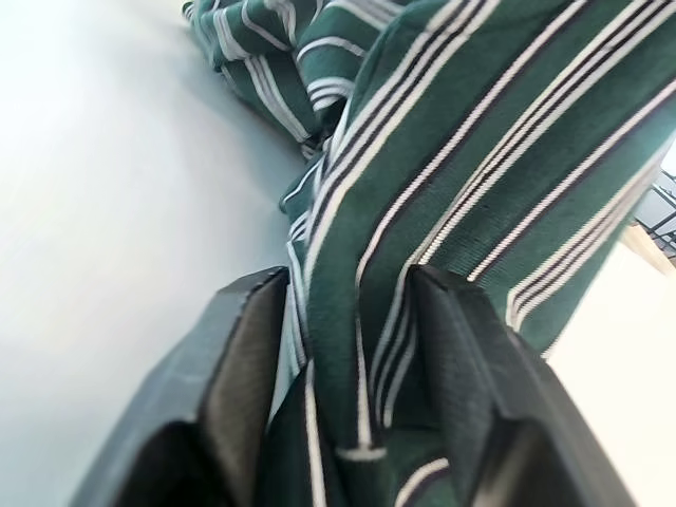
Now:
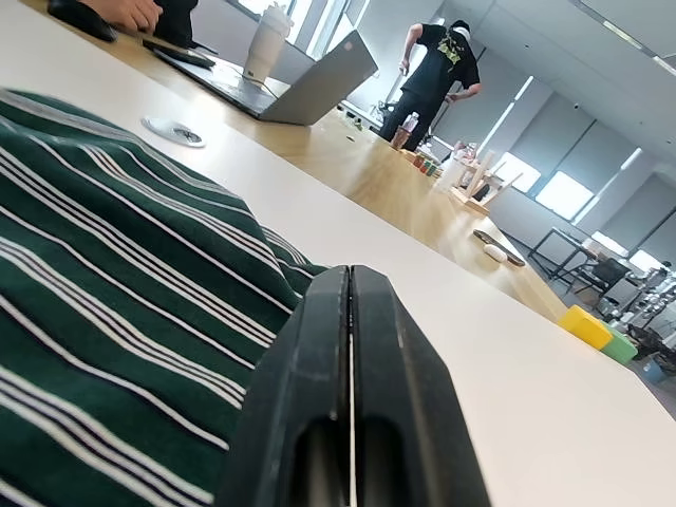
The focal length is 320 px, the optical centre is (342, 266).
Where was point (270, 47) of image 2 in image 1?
out of view
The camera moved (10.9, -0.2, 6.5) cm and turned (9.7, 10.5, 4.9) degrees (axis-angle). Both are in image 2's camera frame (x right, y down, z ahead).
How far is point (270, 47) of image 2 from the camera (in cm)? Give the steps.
In image 1: out of view, so can't triangulate
Estimated depth ≈ 94.3 cm
